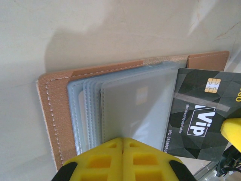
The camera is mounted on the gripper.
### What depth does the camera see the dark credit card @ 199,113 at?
11.2 cm

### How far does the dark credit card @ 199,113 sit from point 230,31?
8.6 cm

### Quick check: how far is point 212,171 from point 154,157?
33.3 cm

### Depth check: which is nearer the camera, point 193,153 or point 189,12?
Point 189,12

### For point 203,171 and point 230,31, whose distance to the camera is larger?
Point 203,171

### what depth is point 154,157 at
6.9 cm

